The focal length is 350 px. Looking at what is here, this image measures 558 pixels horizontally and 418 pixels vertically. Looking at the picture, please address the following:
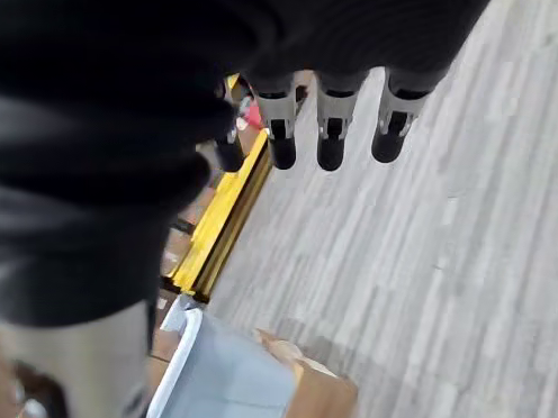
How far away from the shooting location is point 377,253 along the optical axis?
1101 millimetres

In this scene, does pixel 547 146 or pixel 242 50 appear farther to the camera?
pixel 547 146

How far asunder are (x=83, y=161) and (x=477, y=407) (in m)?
0.819

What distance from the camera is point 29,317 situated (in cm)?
8.1

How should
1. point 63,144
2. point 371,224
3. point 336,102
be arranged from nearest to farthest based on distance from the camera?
point 63,144
point 336,102
point 371,224

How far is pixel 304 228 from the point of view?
162.7 centimetres

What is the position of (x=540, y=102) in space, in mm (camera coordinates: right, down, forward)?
(622, -253, 823)

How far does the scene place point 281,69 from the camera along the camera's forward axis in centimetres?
11.1

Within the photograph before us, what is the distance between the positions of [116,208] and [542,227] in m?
0.839

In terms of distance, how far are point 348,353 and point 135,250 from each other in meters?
1.066

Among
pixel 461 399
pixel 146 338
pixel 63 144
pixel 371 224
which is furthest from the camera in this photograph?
pixel 371 224

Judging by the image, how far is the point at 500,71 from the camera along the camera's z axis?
97.6 cm

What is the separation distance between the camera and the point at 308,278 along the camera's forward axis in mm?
1409

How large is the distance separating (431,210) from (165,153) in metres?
1.008

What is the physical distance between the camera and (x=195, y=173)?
8.5 centimetres

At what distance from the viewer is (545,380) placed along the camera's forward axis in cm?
58.6

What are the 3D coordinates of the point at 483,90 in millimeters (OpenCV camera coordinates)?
(588, -342, 1000)

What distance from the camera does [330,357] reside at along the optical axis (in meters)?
1.092

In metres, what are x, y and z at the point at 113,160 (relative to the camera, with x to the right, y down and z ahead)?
(-0.032, -0.009, 0.069)

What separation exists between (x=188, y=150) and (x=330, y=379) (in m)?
1.000

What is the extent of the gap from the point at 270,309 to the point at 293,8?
1585 millimetres

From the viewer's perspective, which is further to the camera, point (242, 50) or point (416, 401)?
point (416, 401)

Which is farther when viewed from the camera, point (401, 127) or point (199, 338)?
point (199, 338)
